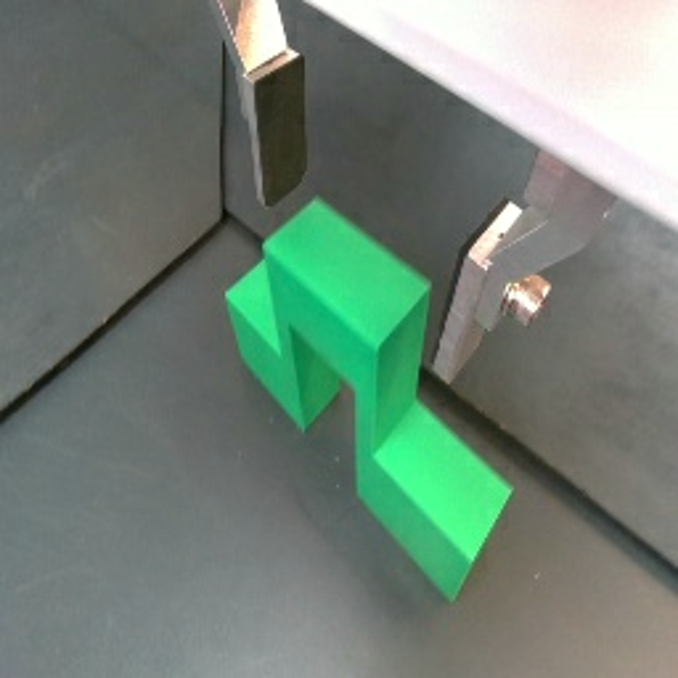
By my estimate, point (570,237) is 9.1 centimeters from the camera.
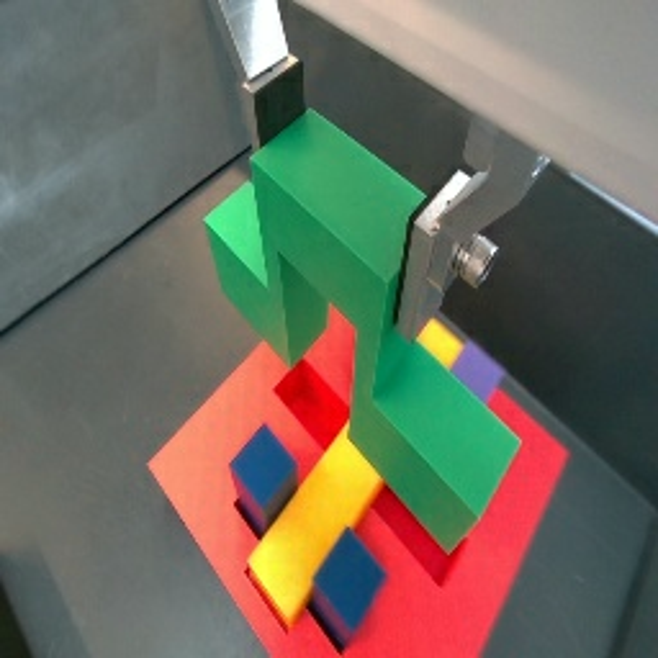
By my estimate, point (147,206) is 46.8 centimeters from the camera.
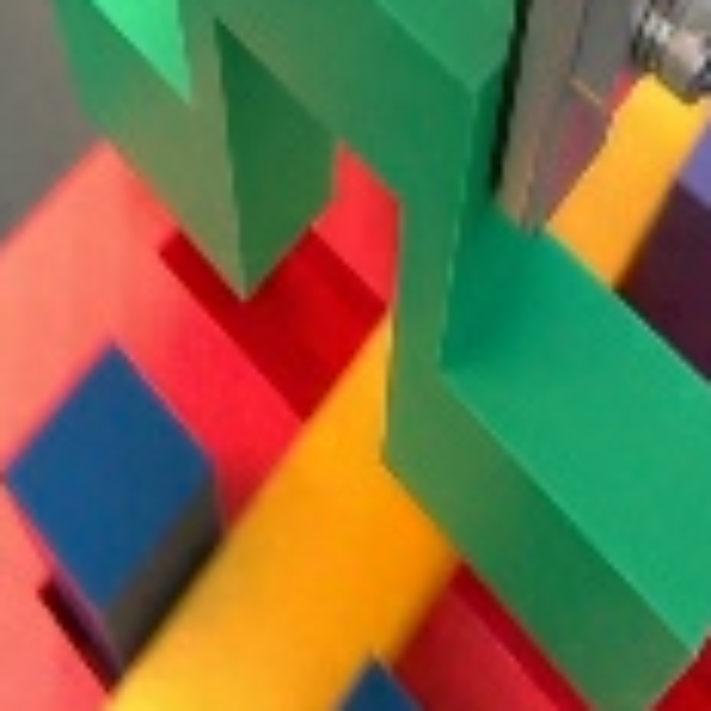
By my estimate, point (566,481) is 15.7 centimeters from the camera.
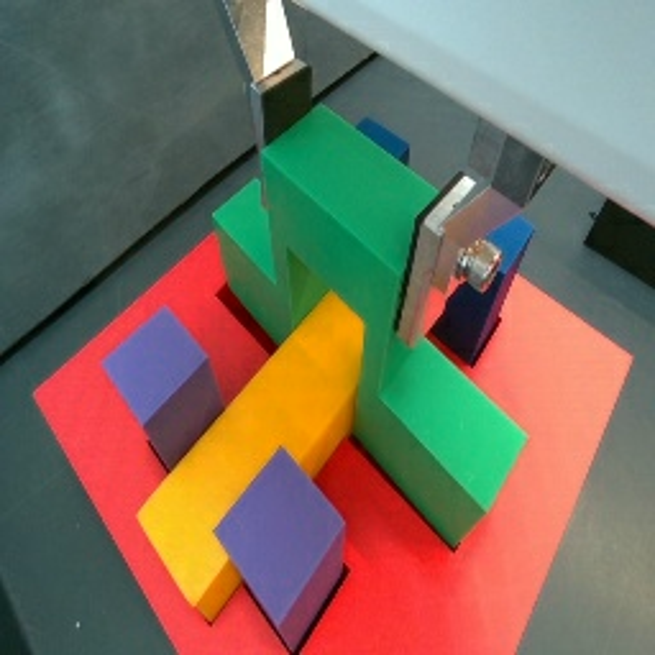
By my estimate, point (392,408) is 16.1 centimeters from the camera.
